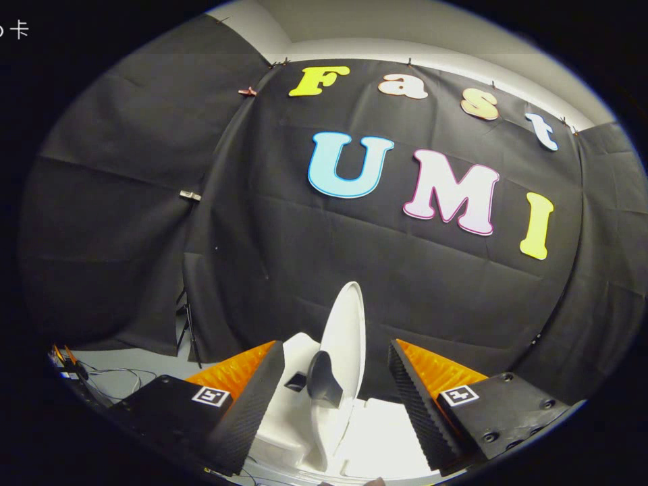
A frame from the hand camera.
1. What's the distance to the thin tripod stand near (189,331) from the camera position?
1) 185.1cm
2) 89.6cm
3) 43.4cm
2)
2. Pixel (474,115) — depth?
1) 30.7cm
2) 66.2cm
2)
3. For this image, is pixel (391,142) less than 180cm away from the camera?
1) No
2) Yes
2)
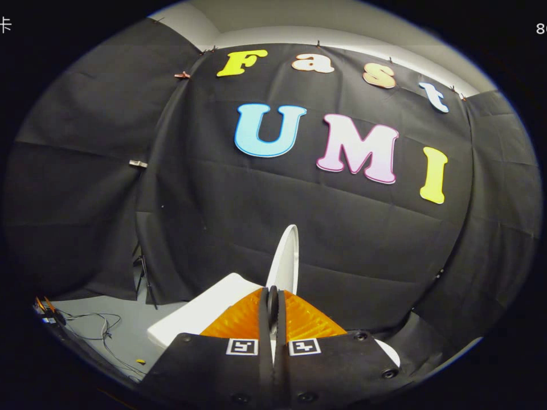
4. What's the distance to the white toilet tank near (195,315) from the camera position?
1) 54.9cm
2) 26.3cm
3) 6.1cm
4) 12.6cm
2)
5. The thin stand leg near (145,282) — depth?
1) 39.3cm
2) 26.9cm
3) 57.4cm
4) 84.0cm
4)
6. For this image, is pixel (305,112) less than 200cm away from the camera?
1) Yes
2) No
1)
